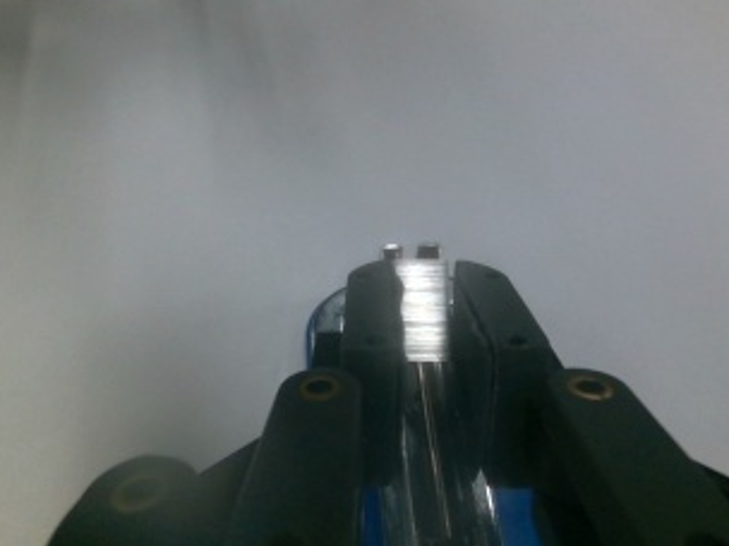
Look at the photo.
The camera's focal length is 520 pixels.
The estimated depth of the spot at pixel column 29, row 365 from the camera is 15.6 centimeters.
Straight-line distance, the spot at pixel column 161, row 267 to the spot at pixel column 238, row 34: 12.2 centimeters.
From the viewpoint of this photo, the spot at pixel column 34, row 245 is 17.7 centimeters away.
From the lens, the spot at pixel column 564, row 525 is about 6.1 centimeters away.
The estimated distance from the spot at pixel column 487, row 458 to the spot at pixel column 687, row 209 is 15.1 centimeters.
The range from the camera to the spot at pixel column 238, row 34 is 23.3 centimeters.
